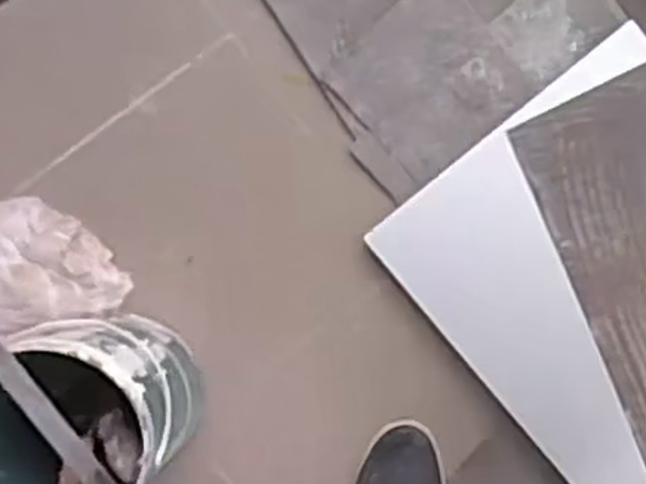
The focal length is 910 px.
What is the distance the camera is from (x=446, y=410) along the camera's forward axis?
3.170 ft

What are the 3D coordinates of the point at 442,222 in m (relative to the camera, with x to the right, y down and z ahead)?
(0.126, -0.020, 0.927)

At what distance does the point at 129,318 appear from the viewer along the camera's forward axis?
3.115 ft

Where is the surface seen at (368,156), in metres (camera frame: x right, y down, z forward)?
(0.052, -0.087, 0.949)

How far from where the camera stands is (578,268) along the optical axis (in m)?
0.484

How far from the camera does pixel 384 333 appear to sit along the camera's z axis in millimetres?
982

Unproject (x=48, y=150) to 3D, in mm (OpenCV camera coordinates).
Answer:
(-257, -88, 992)

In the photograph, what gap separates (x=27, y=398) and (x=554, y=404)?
487mm

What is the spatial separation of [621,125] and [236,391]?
2.018ft

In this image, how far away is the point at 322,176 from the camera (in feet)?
3.167

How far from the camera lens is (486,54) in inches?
36.62

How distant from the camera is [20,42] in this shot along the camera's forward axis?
98.1cm

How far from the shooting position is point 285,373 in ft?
3.255

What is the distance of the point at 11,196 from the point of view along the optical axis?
3.264ft
